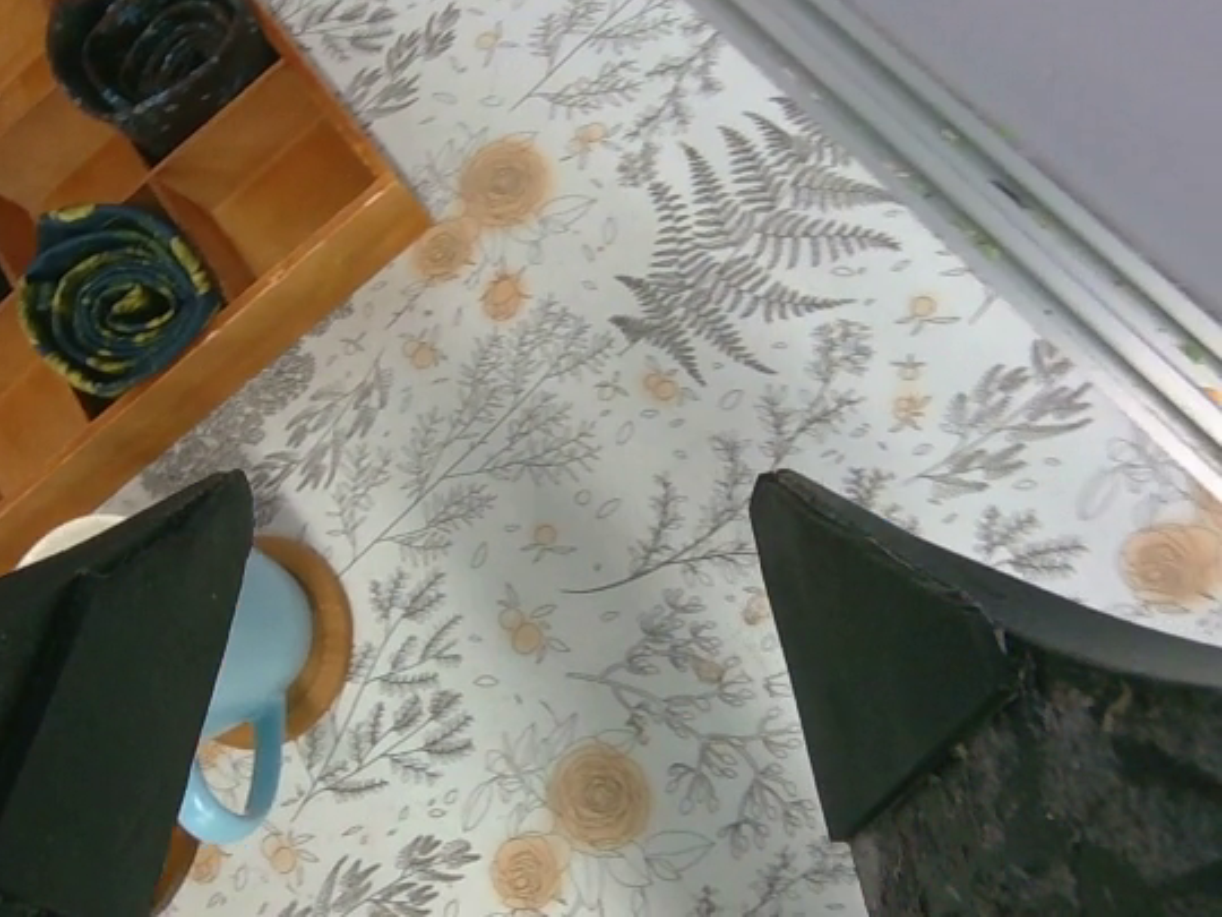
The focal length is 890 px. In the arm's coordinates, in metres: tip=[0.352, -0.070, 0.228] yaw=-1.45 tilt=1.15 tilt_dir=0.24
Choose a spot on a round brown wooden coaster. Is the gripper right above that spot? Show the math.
Round brown wooden coaster: pixel (313, 691)
Where the gripper would land: (658, 568)
Gap right in the image: about -0.146 m
Gap up in the image: about -0.048 m
Image right, in the arm's axes = (cos(yaw), sin(yaw)) = (cos(-1.45), sin(-1.45)) = (0.121, -0.993)
Image up, in the arm's axes = (-sin(yaw), cos(yaw)) = (0.993, 0.121)
Move = gap right * image right + gap up * image up = -0.146 * (0.121, -0.993) + (-0.048) * (0.993, 0.121) = (-0.065, 0.139) m
Target = tip + move = (0.352, -0.070) + (-0.065, 0.139) = (0.287, 0.069) m
Distance to move = sqrt((-0.065)^2 + 0.139^2) = 0.153 m
Lined up (within 0.02 m)? 0.153 >= 0.02, so no
